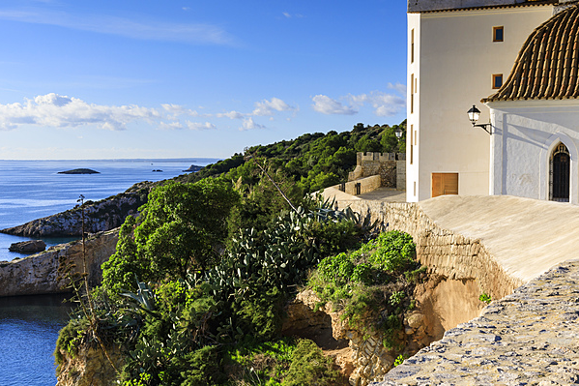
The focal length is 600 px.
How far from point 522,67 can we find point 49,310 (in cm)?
3483

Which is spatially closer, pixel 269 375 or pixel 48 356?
pixel 269 375

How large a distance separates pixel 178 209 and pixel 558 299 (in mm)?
16843

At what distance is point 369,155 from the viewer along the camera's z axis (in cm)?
3922

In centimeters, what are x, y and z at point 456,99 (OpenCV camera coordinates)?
(630, -354, 2275)

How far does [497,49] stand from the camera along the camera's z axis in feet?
73.9

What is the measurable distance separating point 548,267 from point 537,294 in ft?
9.05

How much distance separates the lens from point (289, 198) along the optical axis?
63.7 ft

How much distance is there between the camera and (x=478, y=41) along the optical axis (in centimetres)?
2257

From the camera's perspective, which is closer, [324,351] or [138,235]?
[324,351]

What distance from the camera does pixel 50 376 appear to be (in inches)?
1104

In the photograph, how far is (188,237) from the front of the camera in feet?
64.8

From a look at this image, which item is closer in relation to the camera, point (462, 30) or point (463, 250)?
point (463, 250)

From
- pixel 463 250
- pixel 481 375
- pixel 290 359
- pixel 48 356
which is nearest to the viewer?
pixel 481 375

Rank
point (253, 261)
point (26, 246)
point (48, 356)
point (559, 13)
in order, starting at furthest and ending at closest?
point (26, 246) → point (48, 356) → point (559, 13) → point (253, 261)

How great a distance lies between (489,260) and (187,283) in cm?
948

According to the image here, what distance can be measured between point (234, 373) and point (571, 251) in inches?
326

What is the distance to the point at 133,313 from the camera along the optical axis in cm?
1634

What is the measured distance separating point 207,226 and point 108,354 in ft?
19.2

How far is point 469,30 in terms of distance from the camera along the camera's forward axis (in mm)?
22566

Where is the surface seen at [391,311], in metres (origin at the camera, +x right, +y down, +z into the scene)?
(1.98, 2.28, 11.66)

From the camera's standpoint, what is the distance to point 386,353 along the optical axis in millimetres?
11499

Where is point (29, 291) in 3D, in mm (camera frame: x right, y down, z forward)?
(-19307, 7324, 44165)
